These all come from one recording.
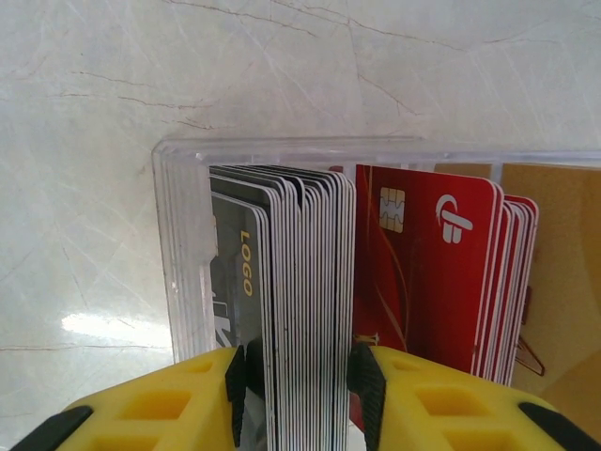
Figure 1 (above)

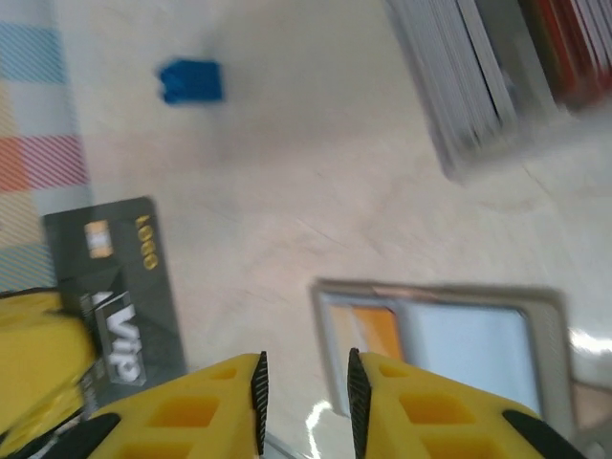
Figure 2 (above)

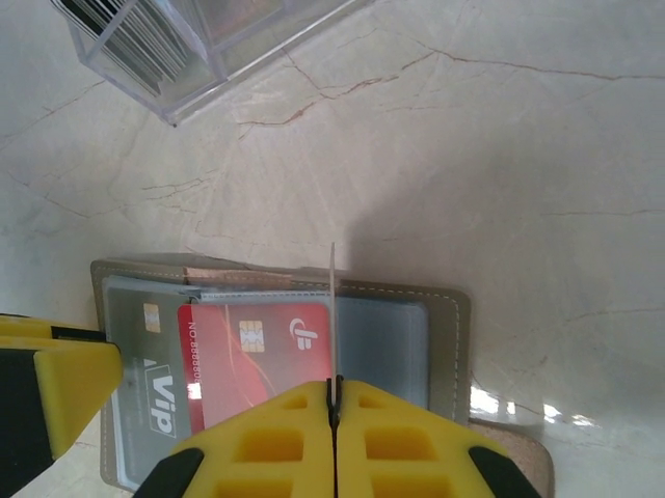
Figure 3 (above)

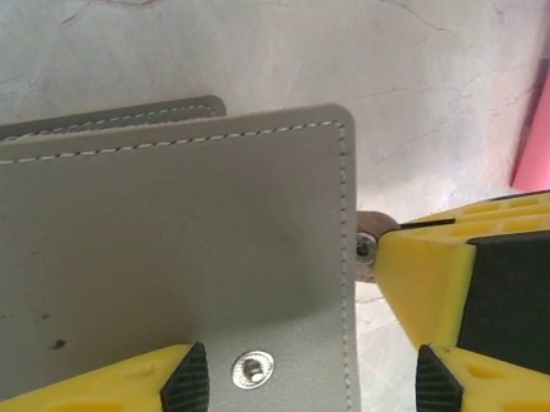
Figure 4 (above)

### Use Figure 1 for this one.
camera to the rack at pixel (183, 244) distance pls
In camera coordinates, the rack at pixel (183, 244) has a depth of 5.2 inches.

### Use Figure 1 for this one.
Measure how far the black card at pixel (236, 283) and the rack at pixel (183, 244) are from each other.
The black card at pixel (236, 283) and the rack at pixel (183, 244) are 2.0 inches apart.

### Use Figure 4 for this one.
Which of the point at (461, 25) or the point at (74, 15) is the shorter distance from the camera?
For the point at (461, 25) versus the point at (74, 15), closer to the camera is the point at (74, 15).

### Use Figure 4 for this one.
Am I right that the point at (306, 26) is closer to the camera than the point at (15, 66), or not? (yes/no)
No.

